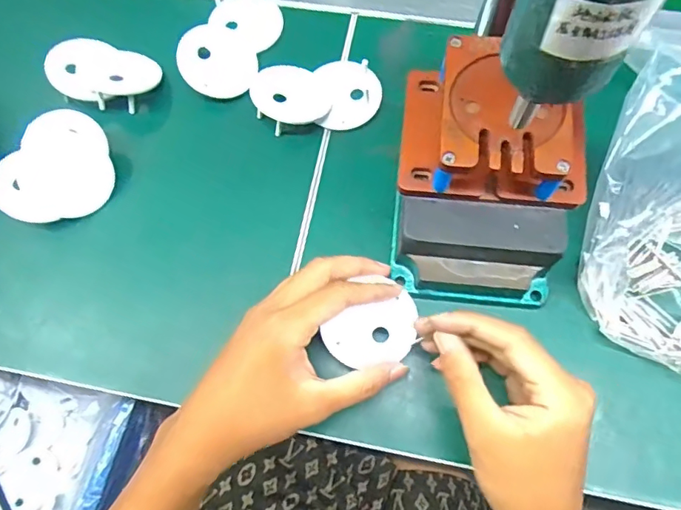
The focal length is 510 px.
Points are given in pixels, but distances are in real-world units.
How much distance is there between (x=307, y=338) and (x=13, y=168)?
0.854 ft

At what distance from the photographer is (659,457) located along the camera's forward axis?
315 mm

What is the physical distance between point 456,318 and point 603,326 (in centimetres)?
12.9

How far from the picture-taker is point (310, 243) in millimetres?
377

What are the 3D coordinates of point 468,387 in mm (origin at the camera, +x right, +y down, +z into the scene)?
(69, 72, 273)

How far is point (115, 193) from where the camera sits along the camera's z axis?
39.2 cm

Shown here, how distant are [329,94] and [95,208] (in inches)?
7.98

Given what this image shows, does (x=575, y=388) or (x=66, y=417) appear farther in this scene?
(x=66, y=417)

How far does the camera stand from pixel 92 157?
1.257 ft

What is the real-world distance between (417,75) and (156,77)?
0.727 ft

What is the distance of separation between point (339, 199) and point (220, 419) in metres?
0.18

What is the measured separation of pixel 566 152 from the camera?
0.898 feet

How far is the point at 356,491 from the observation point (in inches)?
17.54

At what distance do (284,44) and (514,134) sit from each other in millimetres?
233

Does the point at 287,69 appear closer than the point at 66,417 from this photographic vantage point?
Yes

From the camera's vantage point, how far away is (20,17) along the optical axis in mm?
496

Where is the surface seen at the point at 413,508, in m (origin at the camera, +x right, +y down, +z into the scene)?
(0.066, 0.228, 0.455)

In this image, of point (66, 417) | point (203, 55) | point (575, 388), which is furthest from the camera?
point (66, 417)

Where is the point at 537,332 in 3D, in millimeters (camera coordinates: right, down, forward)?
(133, 52, 343)

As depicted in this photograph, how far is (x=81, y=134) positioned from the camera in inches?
15.08

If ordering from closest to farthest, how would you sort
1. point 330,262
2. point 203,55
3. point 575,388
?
point 575,388, point 330,262, point 203,55

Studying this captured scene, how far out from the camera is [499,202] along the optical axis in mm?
308

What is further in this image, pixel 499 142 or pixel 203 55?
pixel 203 55
